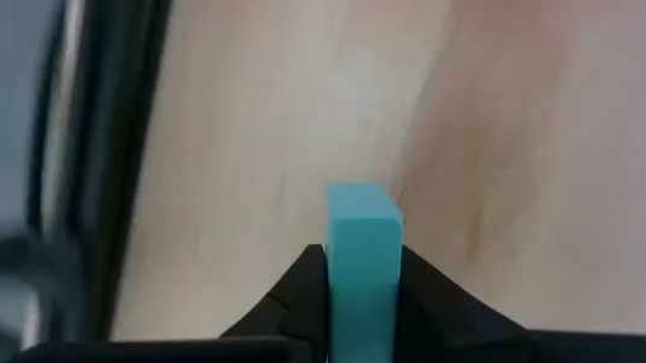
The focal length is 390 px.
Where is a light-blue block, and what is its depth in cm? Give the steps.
Pixel: (362, 289)
Opposite edges: (329, 295), (397, 295)
Apparent span = 397 - 329 = 68 px
Real span: about 1.4 cm
Depth = focal length * real span / apparent span = 390 * 1.4 / 68 = 8.0 cm
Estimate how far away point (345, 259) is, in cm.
7.8
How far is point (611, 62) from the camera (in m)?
0.111
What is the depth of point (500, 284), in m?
0.125
